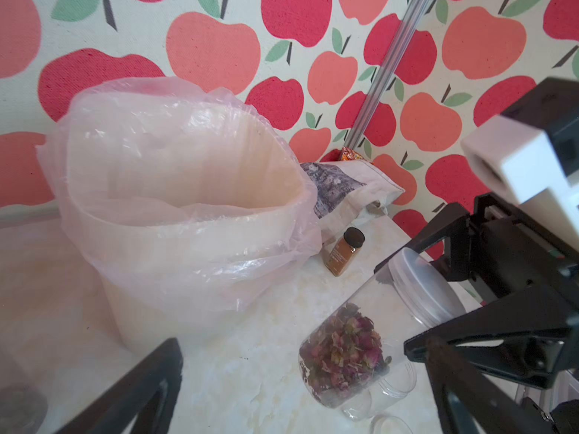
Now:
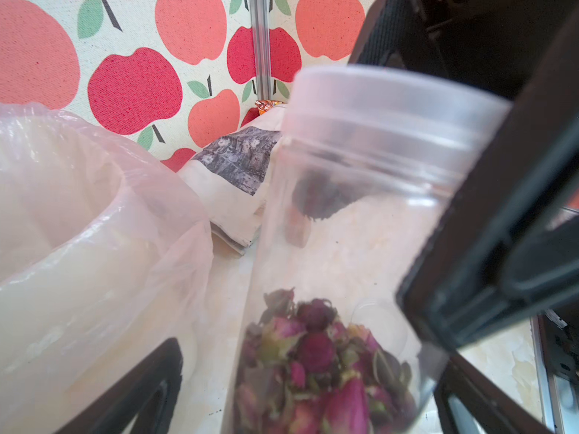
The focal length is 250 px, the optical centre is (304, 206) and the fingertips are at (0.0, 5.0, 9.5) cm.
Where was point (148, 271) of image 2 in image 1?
[296, 240]
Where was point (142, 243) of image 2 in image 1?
[298, 223]
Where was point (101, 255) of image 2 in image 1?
[288, 221]
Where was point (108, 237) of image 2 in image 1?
[295, 213]
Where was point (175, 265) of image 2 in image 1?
[307, 244]
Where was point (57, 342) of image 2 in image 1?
[253, 253]
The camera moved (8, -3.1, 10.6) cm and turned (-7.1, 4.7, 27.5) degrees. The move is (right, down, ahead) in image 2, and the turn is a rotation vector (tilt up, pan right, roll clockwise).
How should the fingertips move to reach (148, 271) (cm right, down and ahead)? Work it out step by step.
Match in image 1: (296, 240)
Lens distortion: small
Without the rotation = (296, 240) rotated by (7.1, -4.7, -27.5) degrees = (286, 215)
Shift in x = 286 - 148 = 138 px
Pixels from centre = 286 - 304 = -18 px
Depth = (focal length · move right - pixels from centre · move ahead) / shift = (250 · 8 - (-18) · 10.6) / 138 = (2000 - (-190.8)) / 138 = 2190.8 / 138 = 15.9 cm
Right of the camera ≈ -9.9 cm
Down from the camera ≈ 3.9 cm
From the fingertips = (right, down, depth) - fingertips = (-9.9, 3.9, 15.9) - (0.0, 5.0, 9.5) = (-9.9, -1.1, 6.4) cm
Is that point where the fingertips would close? no
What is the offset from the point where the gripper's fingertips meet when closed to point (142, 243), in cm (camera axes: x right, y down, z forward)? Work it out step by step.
Match in image 1: (298, 223)
Lens distortion: small
Without the rotation = (298, 223) rotated by (7.1, -4.7, -27.5) degrees = (279, 199)
Shift in x = 279 - 142 = 137 px
Pixels from centre = 279 - 304 = -25 px
Depth = (focal length · move right - pixels from centre · move ahead) / shift = (250 · 8 - (-25) · 10.6) / 137 = (2000 - (-265)) / 137 = 2265 / 137 = 16.5 cm
Right of the camera = (x - centre x) · depth / focal length = (142 - 304) · 16.5 / 250 = -10.7 cm
Down from the camera = (y - centre y) · depth / focal length = (243 - 206) · 16.5 / 250 = 2.4 cm
From the fingertips = (right, down, depth) - fingertips = (-10.7, 2.4, 16.5) - (0.0, 5.0, 9.5) = (-10.7, -2.6, 7.0) cm
Is that point where the fingertips would close? no
